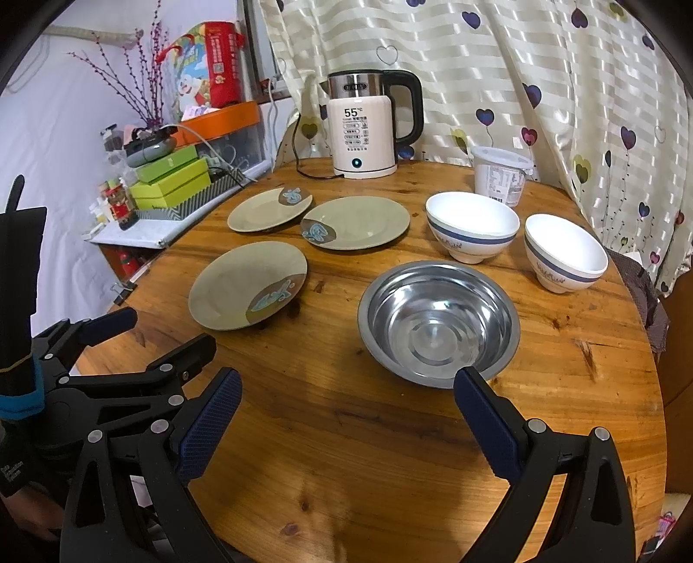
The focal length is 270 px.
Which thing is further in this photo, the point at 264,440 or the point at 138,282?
the point at 138,282

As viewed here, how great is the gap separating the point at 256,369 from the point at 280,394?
3.6 centimetres

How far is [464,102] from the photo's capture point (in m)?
0.475

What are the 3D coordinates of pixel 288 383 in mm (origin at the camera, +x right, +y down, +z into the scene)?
(-48, 74, 209)

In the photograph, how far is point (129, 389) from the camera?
8.5 cm

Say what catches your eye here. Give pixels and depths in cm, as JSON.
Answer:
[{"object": "electric kettle", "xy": [361, 126], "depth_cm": 44.4}, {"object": "steel bowl", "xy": [437, 323], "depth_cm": 23.3}, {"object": "lidded white plastic tub", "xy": [500, 176], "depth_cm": 35.0}]

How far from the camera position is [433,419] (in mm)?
172

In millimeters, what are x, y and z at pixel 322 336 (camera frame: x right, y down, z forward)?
(-22, 38, 241)

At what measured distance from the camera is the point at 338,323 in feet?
0.817

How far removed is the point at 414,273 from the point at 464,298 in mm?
52

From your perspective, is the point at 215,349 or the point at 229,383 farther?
the point at 215,349

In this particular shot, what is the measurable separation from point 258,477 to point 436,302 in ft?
0.692

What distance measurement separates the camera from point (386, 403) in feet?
0.613

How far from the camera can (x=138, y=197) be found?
1.819ft

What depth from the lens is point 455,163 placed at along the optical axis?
56.9 cm

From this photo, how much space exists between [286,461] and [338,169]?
0.544 metres

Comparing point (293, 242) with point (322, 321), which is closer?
point (322, 321)

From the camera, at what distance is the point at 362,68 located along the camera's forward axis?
453 millimetres
